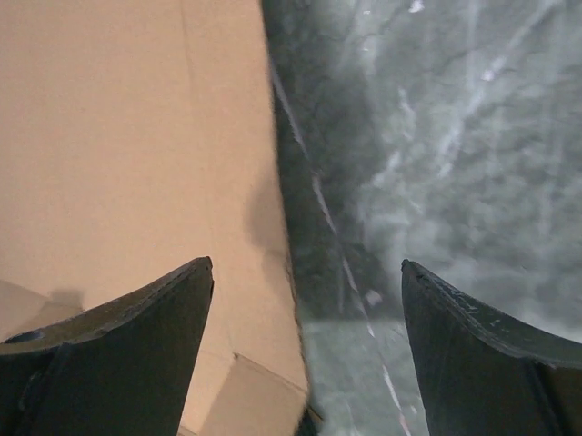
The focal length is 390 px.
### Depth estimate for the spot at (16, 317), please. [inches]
15.9 in.

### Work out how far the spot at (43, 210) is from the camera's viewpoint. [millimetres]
356 mm.

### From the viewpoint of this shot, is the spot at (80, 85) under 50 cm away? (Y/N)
Y.

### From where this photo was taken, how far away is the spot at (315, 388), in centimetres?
22.8 cm.

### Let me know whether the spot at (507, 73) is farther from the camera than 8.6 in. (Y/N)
N.

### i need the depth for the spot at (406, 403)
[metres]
0.190 m.

